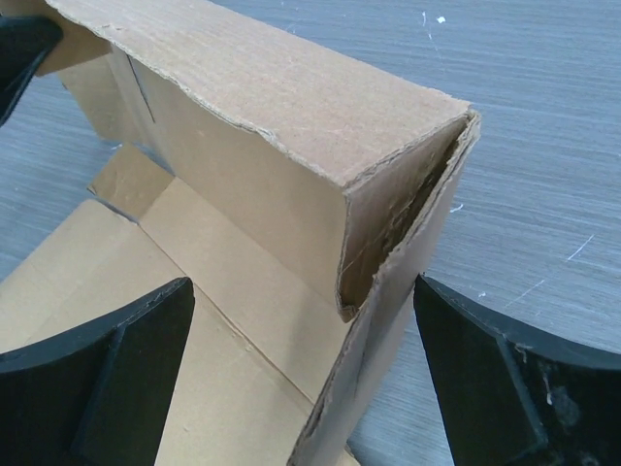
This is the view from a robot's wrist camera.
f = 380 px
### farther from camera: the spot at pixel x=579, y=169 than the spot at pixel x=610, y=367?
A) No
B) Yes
B

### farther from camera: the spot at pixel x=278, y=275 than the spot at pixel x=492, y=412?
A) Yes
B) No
A

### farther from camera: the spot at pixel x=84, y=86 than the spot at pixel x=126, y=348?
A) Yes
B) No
A

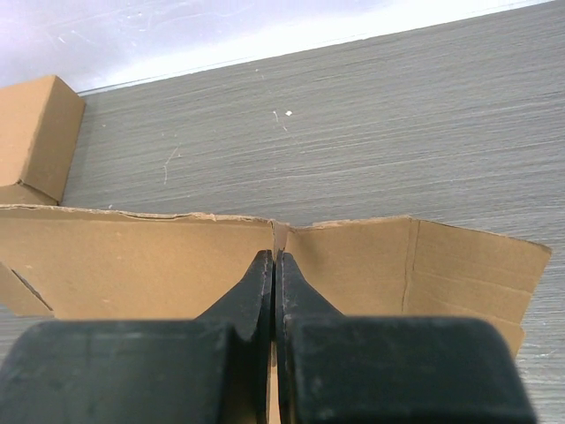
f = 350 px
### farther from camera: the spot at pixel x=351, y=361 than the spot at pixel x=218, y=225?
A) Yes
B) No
B

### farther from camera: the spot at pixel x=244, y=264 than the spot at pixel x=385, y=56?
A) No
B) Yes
A

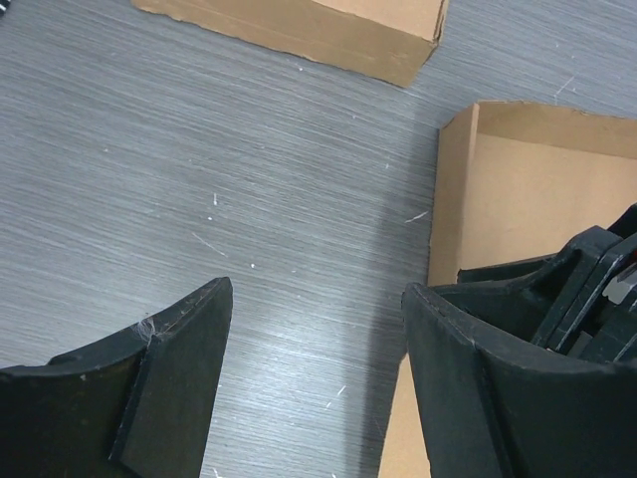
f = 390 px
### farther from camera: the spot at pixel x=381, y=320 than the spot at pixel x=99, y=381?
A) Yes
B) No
A

